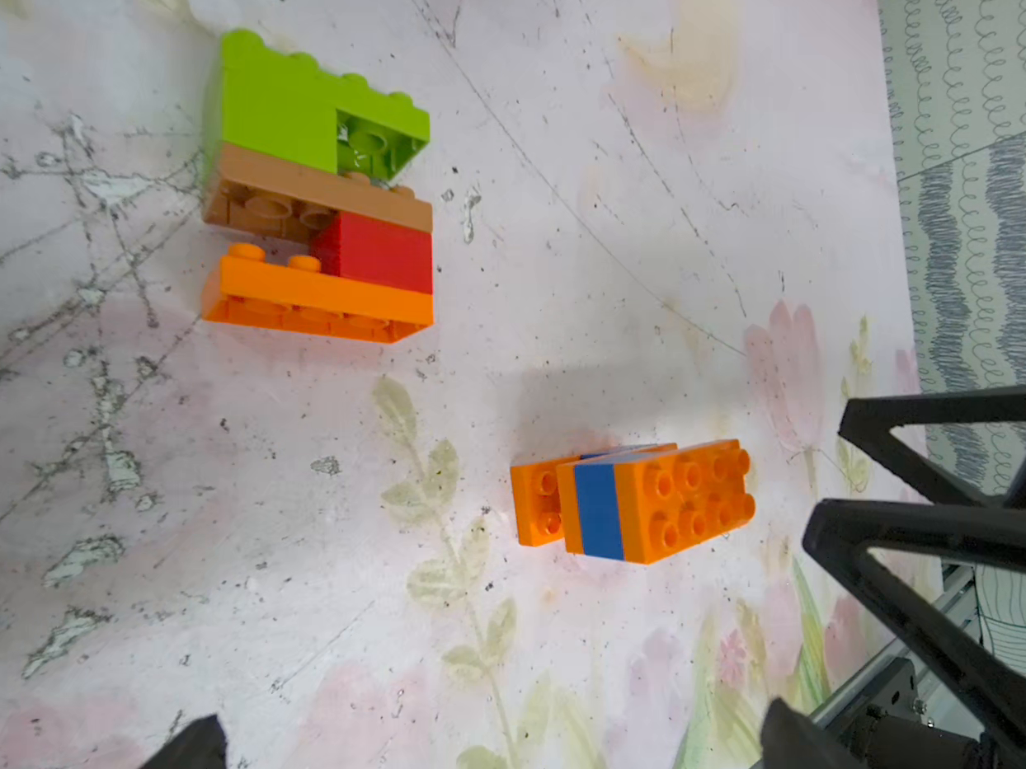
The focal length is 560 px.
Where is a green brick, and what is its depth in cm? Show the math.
Location: (286, 110)
Edge pixels: (208, 92), (428, 118)
Apparent span = sqrt((428 - 208)**2 + (118 - 92)**2) = 222 px
Physical span ~ 6.5 cm
Depth = focal length * physical span / apparent span = 560 * 6.5 / 222 = 16.4 cm
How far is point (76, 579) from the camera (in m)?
0.15
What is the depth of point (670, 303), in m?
0.31
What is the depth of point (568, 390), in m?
0.26
